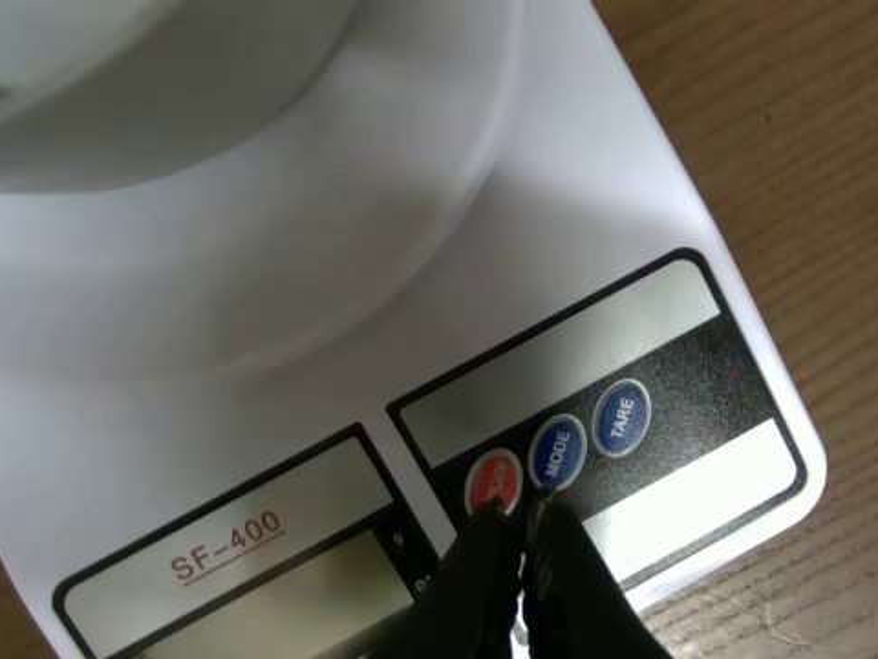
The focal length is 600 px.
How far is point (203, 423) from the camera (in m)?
0.111
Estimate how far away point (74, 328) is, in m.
0.102
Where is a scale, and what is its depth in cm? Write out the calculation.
Position in the image: (224, 506)
Opposite edges: (29, 612), (715, 226)
Apparent span = sqrt((715 - 29)**2 + (612 - 226)**2) = 787 px
Actual span ~ 15.0 cm
Depth = focal length * actual span / apparent span = 600 * 15.0 / 787 = 11.4 cm
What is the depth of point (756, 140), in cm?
13.8
